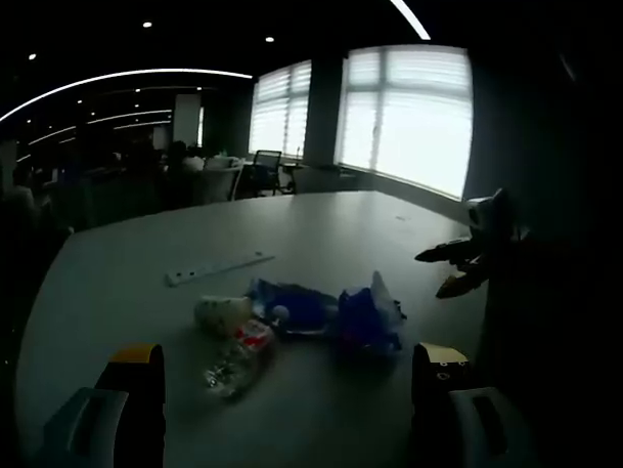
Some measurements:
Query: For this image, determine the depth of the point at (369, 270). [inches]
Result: Looks like 21.2 in.
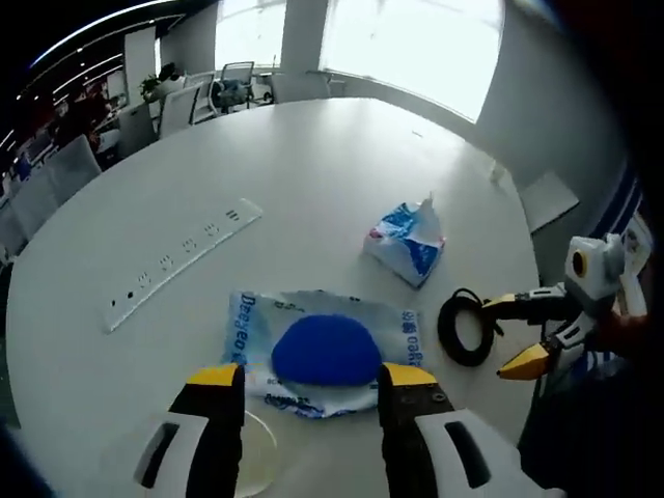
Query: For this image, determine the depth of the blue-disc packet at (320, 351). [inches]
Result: Looks like 8.0 in.
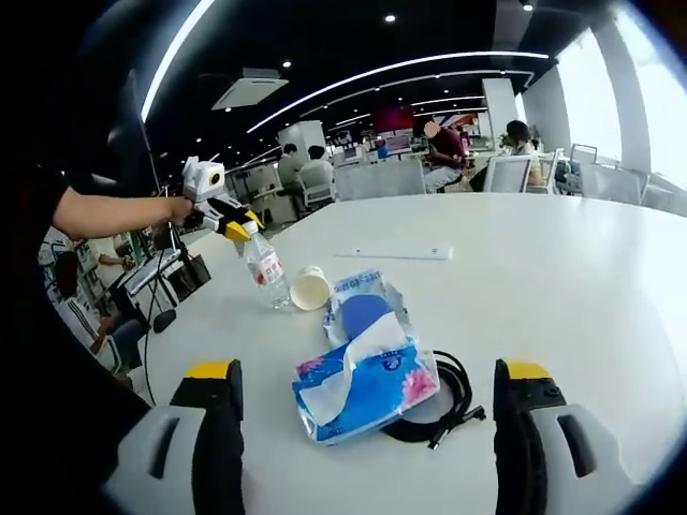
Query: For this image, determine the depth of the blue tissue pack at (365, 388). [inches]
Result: Looks like 7.9 in.
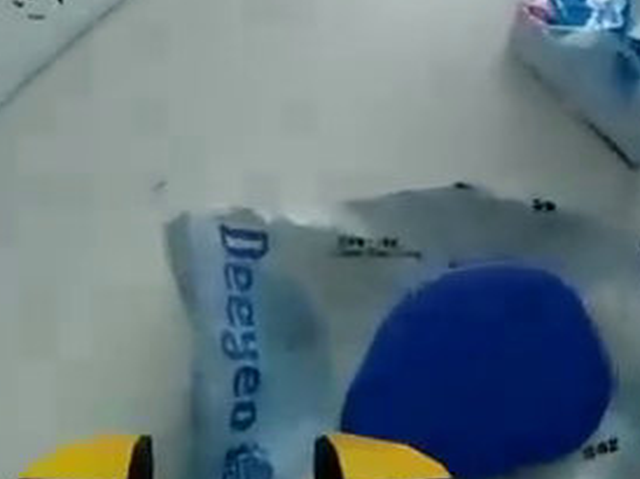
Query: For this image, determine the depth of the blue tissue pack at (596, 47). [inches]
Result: Looks like 7.6 in.
